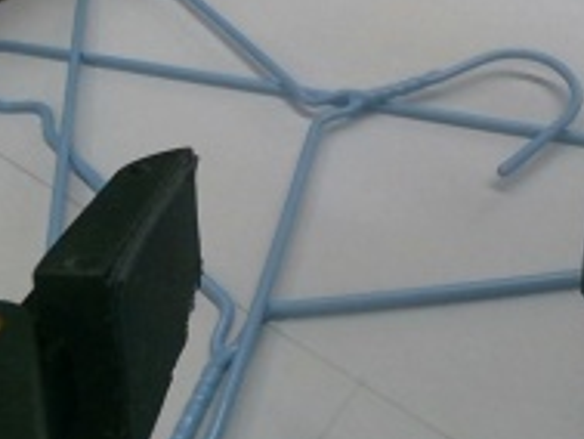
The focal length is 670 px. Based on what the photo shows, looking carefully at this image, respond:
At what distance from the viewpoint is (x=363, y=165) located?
24.7 cm

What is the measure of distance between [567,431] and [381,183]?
0.333 feet

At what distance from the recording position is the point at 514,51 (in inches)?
10.52

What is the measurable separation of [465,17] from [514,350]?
16.3 cm

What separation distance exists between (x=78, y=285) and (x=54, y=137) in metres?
0.230

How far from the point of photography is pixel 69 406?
0.075 m

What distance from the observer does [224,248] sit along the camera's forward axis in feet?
0.769

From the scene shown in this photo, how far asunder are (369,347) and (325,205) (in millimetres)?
57

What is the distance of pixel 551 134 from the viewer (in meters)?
0.236

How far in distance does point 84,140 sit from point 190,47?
67 mm

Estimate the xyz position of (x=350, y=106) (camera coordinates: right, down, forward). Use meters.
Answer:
(0.024, -0.045, 0.263)

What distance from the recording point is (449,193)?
9.11 inches

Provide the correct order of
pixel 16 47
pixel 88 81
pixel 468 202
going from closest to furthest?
pixel 468 202, pixel 88 81, pixel 16 47

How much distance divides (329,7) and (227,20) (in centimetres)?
5.0

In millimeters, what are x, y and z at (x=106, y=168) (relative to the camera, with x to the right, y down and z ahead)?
(-73, -21, 270)

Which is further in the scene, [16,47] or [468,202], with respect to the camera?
[16,47]

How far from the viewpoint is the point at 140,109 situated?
0.948 feet

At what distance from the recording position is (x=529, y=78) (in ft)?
0.855

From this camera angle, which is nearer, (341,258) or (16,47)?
(341,258)

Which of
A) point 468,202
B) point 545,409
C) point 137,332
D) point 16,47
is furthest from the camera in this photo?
point 16,47

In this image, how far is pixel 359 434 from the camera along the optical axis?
186mm

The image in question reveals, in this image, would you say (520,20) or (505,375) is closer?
(505,375)

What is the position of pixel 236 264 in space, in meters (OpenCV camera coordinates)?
(-0.018, 0.015, 0.229)
